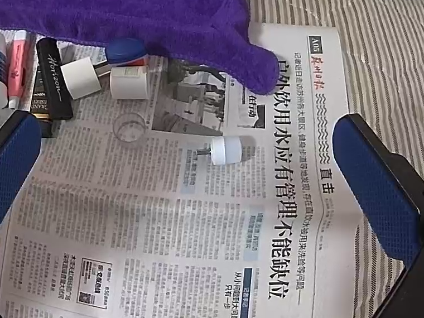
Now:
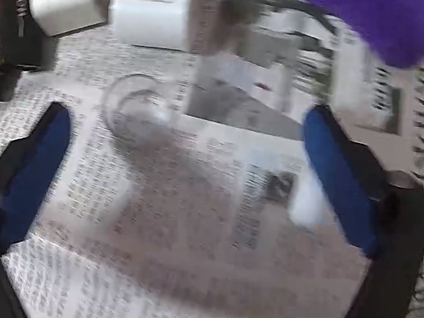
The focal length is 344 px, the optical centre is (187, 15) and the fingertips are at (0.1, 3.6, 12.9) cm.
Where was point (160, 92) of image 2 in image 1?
[138, 121]
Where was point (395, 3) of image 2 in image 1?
[250, 63]
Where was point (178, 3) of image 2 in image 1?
[142, 77]
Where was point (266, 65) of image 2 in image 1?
[189, 102]
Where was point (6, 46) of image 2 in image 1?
[50, 107]
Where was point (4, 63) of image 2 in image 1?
[51, 116]
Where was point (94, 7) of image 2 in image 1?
[98, 82]
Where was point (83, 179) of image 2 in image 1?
[107, 168]
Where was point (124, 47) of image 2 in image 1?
[116, 101]
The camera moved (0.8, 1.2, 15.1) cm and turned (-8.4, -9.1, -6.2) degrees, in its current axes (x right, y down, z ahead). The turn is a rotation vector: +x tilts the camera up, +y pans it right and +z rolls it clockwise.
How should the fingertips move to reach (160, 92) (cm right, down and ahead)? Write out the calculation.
Match in image 1: (138, 121)
Lens distortion: too large to triangulate
Depth by eye ≈ 14.3 cm
Right of the camera = (x − centre x) × depth ÷ focal length = (160 − 187) × 14.3 ÷ 344 = -1.1 cm
Down from the camera = (y − centre y) × depth ÷ focal length = (92 − 15) × 14.3 ÷ 344 = 3.2 cm
Offset = (right, down, depth) − fingertips = (-1.1, 3.2, 14.3) − (0.1, 3.6, 12.9) = (-1.2, -0.4, 1.4) cm
Between the fingers? maybe
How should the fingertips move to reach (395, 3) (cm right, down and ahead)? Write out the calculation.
Match in image 1: (250, 63)
Lens distortion: too large to triangulate
Depth by eye ≈ 12.7 cm
Right of the camera ≈ 8.8 cm
Down from the camera ≈ -0.5 cm
Offset = (right, down, depth) − fingertips = (8.8, -0.5, 12.7) − (0.1, 3.6, 12.9) = (8.7, -4.1, -0.2) cm
Between the fingers? no
